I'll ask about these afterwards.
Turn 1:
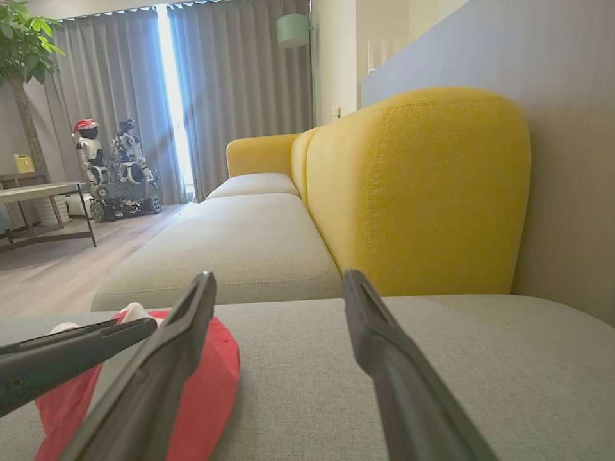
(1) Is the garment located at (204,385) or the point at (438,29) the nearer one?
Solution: The garment located at (204,385).
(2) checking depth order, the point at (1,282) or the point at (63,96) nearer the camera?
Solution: The point at (1,282).
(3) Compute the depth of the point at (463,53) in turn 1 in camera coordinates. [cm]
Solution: 82.6cm.
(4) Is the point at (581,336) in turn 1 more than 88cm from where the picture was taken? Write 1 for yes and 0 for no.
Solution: 0
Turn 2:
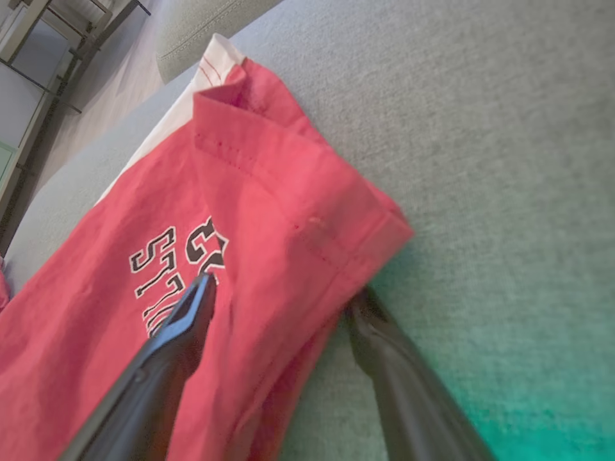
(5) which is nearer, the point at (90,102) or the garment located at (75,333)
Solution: The garment located at (75,333).
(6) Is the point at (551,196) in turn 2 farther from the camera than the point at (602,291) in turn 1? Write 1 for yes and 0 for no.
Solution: 0
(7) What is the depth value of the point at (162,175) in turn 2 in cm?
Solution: 14.7cm.
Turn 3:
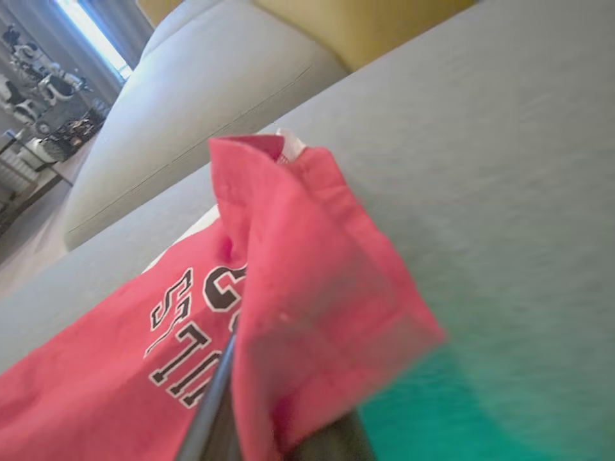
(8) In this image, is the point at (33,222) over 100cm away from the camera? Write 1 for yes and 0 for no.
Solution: 1
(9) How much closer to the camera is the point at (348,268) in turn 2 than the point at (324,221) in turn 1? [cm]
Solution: 91.5cm.
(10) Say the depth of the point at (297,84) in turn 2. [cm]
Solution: 14.8cm.
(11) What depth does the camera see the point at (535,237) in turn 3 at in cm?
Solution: 11.5cm.
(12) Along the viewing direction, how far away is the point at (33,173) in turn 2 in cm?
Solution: 191.8cm.
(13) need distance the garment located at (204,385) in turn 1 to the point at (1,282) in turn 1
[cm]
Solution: 212.5cm.
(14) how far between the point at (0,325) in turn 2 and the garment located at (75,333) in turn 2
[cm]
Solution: 6.8cm.
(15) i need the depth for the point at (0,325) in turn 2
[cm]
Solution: 14.8cm.
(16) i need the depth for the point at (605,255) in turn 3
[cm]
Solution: 10.3cm.
